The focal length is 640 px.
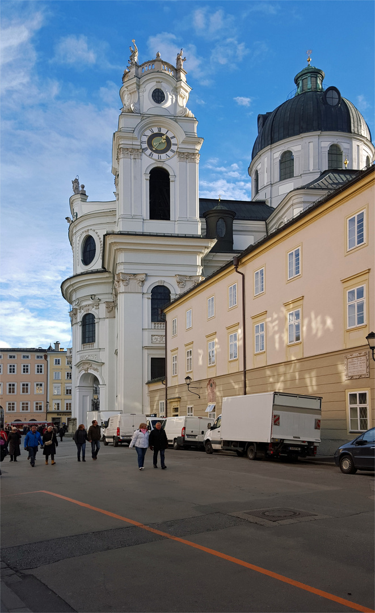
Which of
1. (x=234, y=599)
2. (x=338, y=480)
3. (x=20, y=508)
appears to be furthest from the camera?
(x=338, y=480)

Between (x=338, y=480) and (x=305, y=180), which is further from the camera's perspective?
(x=305, y=180)

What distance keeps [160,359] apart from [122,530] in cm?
4235

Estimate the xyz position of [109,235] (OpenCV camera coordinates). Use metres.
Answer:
(-6.33, -5.76, 51.97)

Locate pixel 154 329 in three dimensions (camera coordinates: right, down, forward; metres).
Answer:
(-2.71, 1.86, 52.09)

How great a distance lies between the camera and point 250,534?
355 inches

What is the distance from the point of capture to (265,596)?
20.7 feet

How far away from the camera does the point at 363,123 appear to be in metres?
67.4

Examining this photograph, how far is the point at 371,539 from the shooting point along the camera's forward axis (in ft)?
28.0

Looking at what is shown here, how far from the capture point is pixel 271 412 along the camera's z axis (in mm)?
21641

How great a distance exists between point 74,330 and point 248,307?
3338 centimetres

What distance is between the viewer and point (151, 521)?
10266 millimetres

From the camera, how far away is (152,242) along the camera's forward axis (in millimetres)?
52906

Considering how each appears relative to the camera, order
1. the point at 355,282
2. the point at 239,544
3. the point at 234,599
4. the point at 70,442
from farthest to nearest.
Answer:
the point at 70,442
the point at 355,282
the point at 239,544
the point at 234,599

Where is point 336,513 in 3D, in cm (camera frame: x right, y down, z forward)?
(247, 342, 1064)

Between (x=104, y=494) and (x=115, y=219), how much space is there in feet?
161

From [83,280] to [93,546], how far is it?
5351cm

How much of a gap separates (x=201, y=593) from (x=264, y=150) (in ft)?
214

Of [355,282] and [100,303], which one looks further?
[100,303]

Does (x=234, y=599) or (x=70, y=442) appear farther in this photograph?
(x=70, y=442)

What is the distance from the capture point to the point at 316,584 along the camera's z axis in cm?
661

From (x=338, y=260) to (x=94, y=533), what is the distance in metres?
17.2

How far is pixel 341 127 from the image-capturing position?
65875 millimetres
